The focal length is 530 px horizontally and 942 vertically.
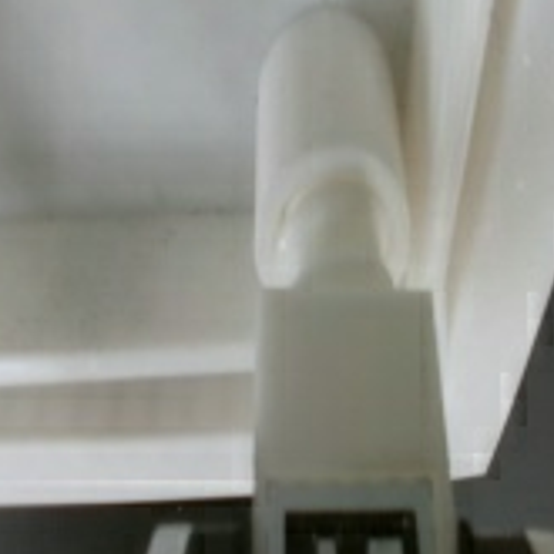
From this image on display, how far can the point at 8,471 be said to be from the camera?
0.155 meters

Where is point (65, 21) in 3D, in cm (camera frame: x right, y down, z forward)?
(-4.6, -3.2, 12.1)

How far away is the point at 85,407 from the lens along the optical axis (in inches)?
5.83

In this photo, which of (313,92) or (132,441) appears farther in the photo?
(132,441)

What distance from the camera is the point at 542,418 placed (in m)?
0.198

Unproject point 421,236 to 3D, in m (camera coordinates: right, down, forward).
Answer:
(0.033, -0.005, 0.119)

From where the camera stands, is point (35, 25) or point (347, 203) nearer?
point (347, 203)

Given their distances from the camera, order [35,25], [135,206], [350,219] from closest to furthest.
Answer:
[350,219]
[35,25]
[135,206]

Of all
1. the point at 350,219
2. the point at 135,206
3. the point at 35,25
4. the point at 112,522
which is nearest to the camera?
the point at 350,219

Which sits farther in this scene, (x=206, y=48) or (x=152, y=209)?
(x=152, y=209)

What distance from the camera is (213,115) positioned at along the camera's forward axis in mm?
132

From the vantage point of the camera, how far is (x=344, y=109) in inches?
4.15

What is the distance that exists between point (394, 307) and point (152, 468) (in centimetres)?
9.5

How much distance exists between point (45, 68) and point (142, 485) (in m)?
0.070

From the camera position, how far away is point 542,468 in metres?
0.215

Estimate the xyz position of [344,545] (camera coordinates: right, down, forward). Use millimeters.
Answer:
(9, 21, 74)

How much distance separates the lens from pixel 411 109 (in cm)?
12.2

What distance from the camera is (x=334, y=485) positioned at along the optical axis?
0.076 meters

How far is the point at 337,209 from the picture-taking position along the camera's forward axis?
0.297 feet

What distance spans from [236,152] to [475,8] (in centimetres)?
6.6

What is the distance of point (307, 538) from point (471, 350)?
0.071 meters

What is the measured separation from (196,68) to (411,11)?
0.163 ft

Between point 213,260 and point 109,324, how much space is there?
0.089 ft
